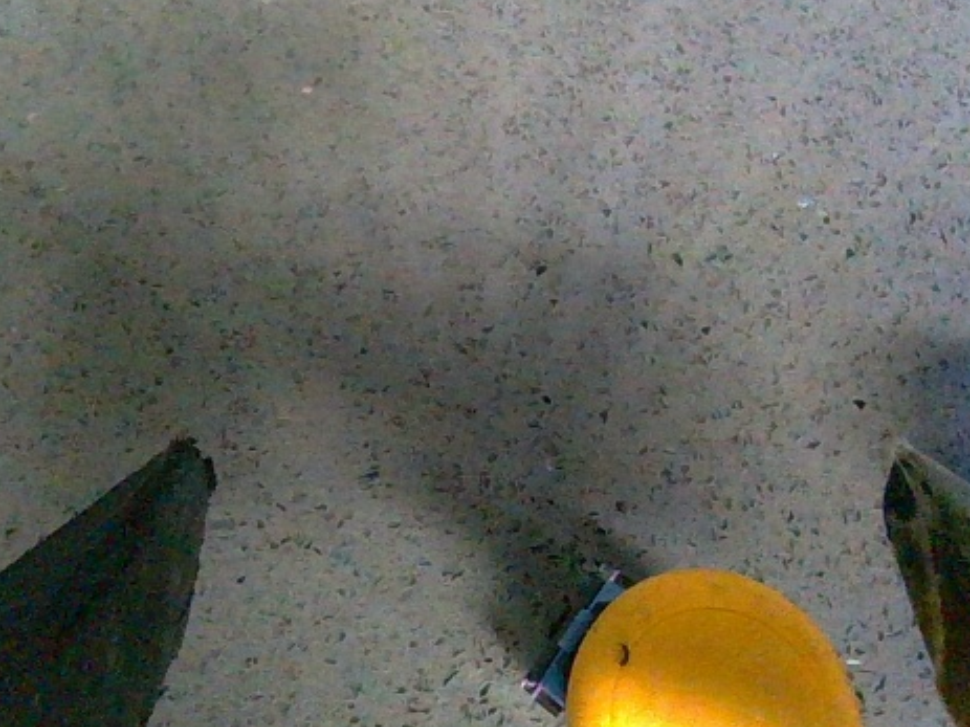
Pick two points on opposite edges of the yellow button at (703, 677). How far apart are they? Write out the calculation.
Actual size ≈ 3.7 cm
Endpoints: (568, 677), (849, 677)
Apparent size = 849 − 568 = 281 px
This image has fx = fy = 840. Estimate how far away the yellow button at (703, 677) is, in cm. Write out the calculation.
Depth = focal length × actual size ÷ apparent size = 840 × 3.7 ÷ 281 = 11.1 cm
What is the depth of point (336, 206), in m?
0.230
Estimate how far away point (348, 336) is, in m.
0.214
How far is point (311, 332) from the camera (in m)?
0.215
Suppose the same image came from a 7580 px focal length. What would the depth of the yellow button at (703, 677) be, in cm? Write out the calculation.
Depth = focal length × actual size ÷ apparent size = 7580 × 3.7 ÷ 281 = 99.8 cm
